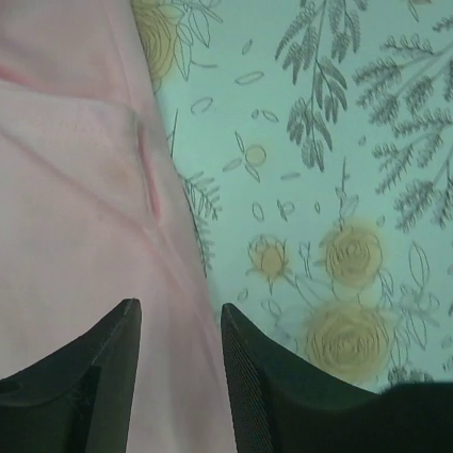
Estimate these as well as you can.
Do I correct left or right to get aligned with the floral cloth near [350, 135]?
right
Do I correct left or right to get aligned with the pink cloth near [17, 201]?
left
How far away along the pointing direction is the floral cloth near [350, 135] from the gripper fingertips (centimetres)? Leave out the unit.
8.3
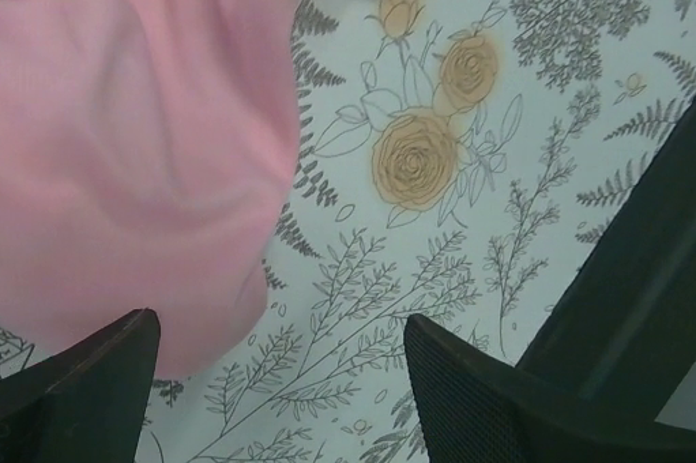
Do I correct left or right to get aligned with the floral cloth near [488, 104]?
right
Do I correct left or right to get aligned with the pink cloth near [79, 120]?
left
How far away along the pointing direction is the pink cloth near [79, 120] from the gripper fingertips (centimetres)? Leave out the unit.
4.1
